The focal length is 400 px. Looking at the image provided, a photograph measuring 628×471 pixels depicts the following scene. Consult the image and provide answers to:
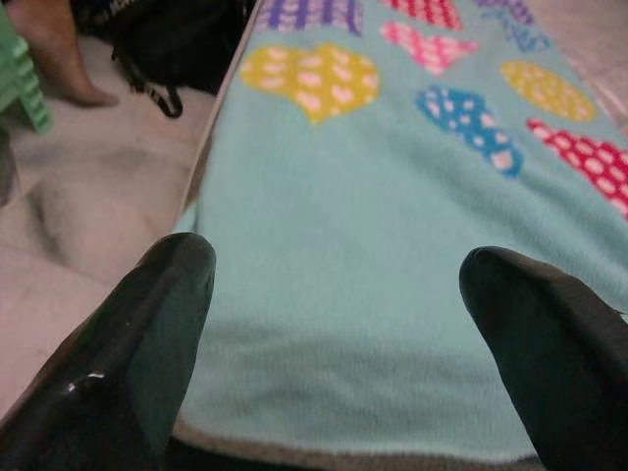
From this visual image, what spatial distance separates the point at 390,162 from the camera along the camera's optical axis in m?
0.31

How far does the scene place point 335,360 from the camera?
21.1 cm

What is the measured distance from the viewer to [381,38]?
471 millimetres

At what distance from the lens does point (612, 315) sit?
6.8 centimetres

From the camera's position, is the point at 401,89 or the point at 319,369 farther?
the point at 401,89

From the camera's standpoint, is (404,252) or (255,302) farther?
(404,252)

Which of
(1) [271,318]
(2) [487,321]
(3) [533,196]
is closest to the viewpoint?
(2) [487,321]

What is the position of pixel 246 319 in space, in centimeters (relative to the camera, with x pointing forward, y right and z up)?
(20.3, -3.8, -4.2)

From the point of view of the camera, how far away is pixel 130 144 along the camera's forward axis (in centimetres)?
84.5

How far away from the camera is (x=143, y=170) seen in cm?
81.6

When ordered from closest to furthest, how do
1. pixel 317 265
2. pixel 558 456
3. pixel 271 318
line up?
pixel 558 456
pixel 271 318
pixel 317 265

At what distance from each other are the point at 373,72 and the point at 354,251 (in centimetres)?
21.6

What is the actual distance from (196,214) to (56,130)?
78.8 cm

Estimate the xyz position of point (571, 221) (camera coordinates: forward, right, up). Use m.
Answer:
(0.331, 0.205, 0.013)

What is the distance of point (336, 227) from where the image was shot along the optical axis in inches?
9.84

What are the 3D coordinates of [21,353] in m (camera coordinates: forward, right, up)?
(0.559, -0.421, -0.163)

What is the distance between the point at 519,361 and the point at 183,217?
0.19m

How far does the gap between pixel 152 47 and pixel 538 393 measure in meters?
1.09

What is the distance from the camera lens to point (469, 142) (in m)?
0.38

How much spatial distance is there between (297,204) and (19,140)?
2.644 feet

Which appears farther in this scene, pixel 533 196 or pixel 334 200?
pixel 533 196

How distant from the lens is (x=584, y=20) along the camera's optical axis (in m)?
0.92

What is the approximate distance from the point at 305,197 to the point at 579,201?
9.62 inches
